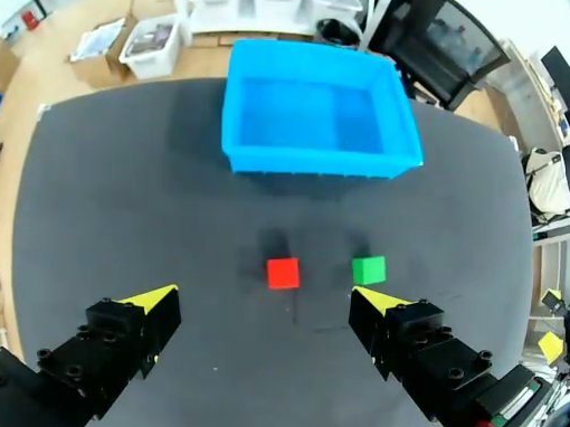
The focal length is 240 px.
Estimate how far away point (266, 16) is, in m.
1.028
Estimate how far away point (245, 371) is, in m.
0.232
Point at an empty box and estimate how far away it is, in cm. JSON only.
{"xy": [319, 123], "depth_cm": 30.6}
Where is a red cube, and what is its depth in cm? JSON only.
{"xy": [283, 273], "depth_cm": 23.4}
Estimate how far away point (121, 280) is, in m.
0.240
